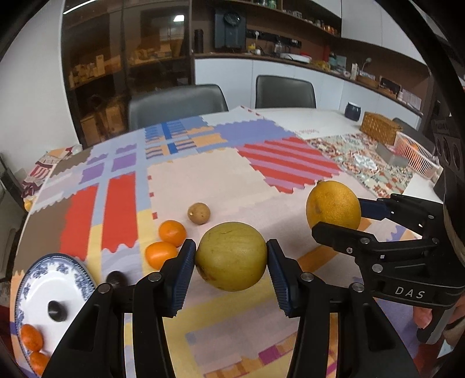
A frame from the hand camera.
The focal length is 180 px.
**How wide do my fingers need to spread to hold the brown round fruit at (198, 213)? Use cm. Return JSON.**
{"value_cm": 3}

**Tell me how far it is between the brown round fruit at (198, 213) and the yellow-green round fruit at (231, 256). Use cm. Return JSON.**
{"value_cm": 13}

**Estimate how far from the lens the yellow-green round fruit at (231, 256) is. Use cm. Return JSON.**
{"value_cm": 10}

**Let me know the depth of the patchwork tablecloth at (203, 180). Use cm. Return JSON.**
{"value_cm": 30}

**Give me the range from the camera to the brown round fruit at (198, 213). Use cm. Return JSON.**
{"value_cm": 22}

